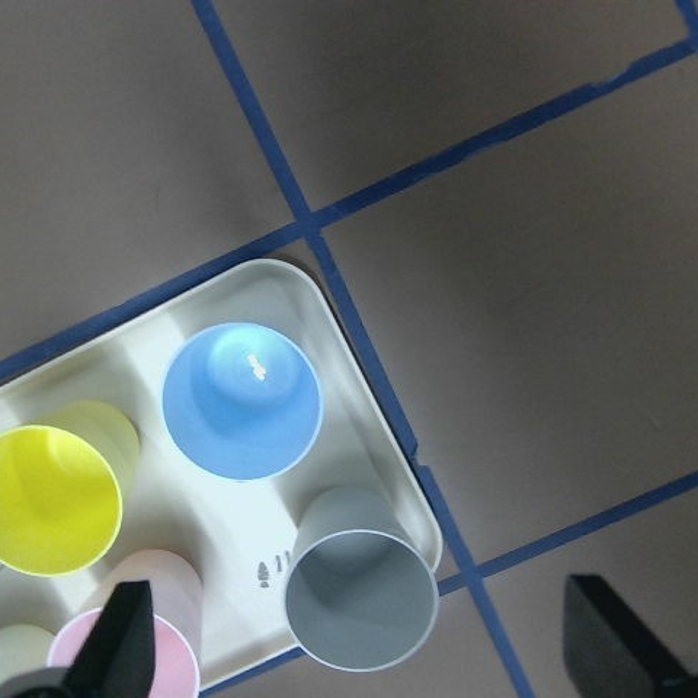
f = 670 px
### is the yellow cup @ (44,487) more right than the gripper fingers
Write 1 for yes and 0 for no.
0

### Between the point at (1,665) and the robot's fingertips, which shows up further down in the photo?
the point at (1,665)

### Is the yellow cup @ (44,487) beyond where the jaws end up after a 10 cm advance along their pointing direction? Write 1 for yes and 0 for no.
1

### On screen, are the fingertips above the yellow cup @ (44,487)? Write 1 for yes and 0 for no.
0

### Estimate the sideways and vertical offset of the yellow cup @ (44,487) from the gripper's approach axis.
left by 15.5 cm, then down by 4.0 cm

